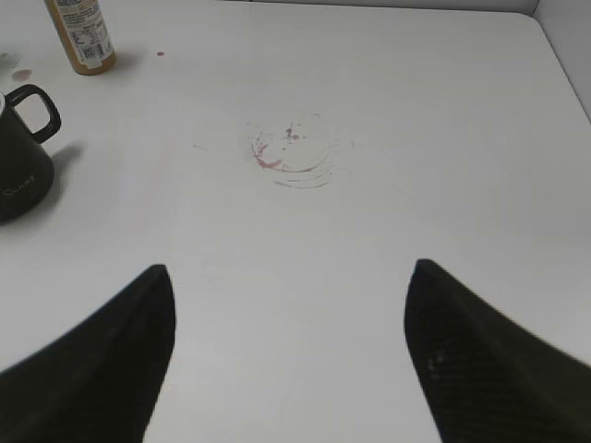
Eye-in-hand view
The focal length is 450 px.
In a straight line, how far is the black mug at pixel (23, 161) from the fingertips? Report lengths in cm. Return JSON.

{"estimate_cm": 35.0}

